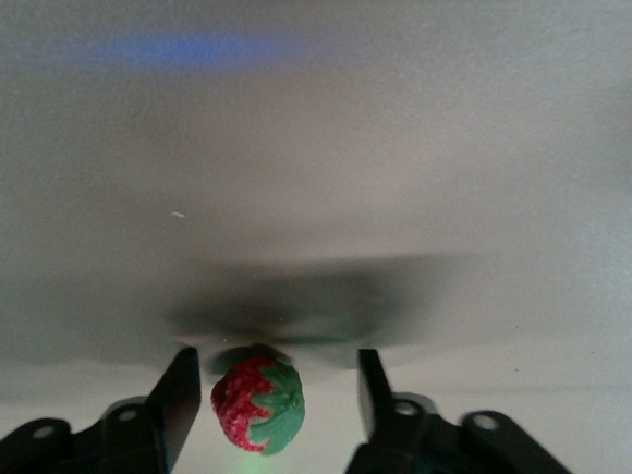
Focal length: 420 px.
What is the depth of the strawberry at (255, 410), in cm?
13.7
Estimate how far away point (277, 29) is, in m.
0.077
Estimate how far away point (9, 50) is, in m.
0.078
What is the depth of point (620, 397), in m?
0.191
